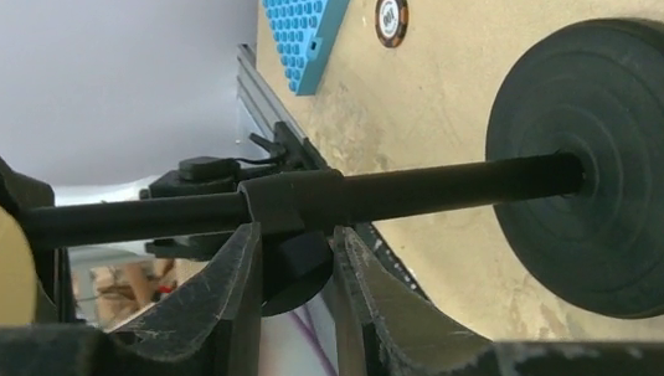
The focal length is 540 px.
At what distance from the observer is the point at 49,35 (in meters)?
0.627

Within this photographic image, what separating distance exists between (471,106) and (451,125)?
0.075 feet

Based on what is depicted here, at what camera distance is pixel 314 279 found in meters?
0.146

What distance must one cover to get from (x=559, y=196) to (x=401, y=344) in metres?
0.168

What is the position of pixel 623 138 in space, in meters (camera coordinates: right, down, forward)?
(0.099, -0.017, 0.188)

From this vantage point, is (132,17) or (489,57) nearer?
(489,57)

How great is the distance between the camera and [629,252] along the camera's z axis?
0.193 metres

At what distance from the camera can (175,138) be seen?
76.3 centimetres

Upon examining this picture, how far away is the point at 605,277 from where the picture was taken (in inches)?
8.06

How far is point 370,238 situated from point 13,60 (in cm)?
50.3

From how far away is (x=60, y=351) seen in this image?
34 mm

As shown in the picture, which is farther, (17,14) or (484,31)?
(17,14)

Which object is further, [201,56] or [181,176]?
[201,56]

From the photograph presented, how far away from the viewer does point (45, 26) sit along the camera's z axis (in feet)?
2.035

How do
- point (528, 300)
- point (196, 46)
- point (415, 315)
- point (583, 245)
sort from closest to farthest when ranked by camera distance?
1. point (415, 315)
2. point (583, 245)
3. point (528, 300)
4. point (196, 46)

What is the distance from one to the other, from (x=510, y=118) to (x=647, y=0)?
0.215 ft

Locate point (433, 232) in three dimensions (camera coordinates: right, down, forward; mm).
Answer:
(64, 28, 346)

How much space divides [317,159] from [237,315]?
42.9cm

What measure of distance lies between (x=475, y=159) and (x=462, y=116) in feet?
0.085

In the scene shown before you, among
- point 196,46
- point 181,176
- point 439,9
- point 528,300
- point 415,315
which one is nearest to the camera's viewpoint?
point 415,315

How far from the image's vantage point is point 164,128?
29.43 inches

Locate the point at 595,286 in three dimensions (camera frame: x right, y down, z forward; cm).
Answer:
(9.9, 3.7, 21.0)

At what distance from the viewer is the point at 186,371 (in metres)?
0.055
